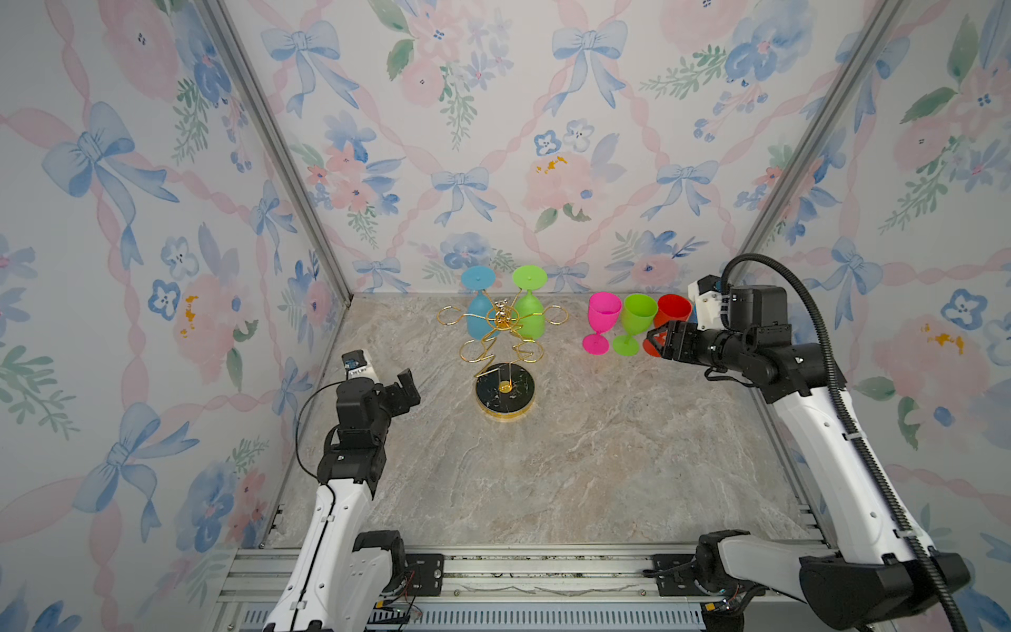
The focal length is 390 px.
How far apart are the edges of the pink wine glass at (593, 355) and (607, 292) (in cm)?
19.5
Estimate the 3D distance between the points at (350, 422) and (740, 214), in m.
1.067
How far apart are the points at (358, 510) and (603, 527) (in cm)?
51.5
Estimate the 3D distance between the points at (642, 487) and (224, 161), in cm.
108.6
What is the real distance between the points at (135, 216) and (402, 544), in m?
0.649
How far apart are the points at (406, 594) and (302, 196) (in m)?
0.921
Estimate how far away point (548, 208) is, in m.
1.047
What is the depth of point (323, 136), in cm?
88.9
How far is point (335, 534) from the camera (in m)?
0.482
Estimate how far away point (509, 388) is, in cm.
100.3
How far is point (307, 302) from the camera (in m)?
1.062
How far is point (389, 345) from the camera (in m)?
1.114
